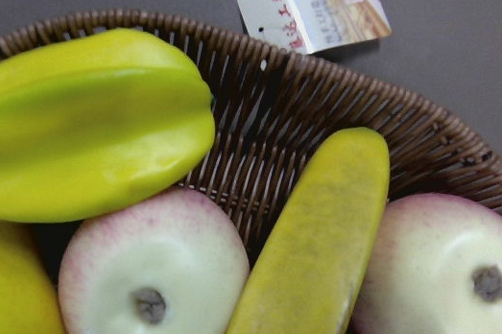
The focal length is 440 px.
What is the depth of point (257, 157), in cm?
22.6
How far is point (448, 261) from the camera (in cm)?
16.7
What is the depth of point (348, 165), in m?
0.172
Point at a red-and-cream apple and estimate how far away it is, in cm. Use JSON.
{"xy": [153, 274], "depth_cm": 15.2}
